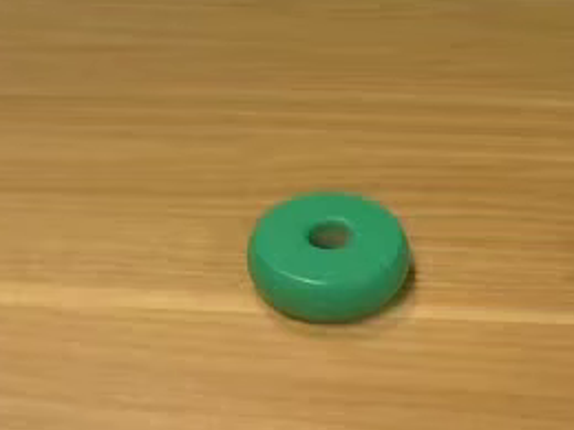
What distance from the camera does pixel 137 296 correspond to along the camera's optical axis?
1.053 feet

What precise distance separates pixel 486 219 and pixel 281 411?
5.05 inches

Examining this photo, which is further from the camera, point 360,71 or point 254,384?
point 360,71

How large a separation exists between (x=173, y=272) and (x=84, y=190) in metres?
0.07

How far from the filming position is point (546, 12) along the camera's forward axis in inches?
20.02

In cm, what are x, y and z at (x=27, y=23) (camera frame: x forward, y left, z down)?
(50.3, 13.6, -10.1)

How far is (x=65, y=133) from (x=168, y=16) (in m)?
0.13

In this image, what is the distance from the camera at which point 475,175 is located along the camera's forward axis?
1.235 ft

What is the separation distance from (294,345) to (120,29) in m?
0.26

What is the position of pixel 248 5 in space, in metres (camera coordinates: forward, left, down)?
(0.518, 0.020, -0.118)

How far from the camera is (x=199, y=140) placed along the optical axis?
40.5cm

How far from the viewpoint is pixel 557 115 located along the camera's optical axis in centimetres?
41.5

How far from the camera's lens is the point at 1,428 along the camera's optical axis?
0.27 metres

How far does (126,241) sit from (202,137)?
0.08 m

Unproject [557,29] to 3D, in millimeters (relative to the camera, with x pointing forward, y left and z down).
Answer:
(492, -154, -106)

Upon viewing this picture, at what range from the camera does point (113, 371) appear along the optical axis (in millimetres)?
291

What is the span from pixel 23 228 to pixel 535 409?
20.9 cm

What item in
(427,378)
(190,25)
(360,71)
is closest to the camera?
(427,378)

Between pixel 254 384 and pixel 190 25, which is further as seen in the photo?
pixel 190 25

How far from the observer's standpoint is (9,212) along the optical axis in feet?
1.19

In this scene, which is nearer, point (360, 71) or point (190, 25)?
point (360, 71)

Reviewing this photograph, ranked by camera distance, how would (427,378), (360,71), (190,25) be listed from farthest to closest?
(190,25) → (360,71) → (427,378)

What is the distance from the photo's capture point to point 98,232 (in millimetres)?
352
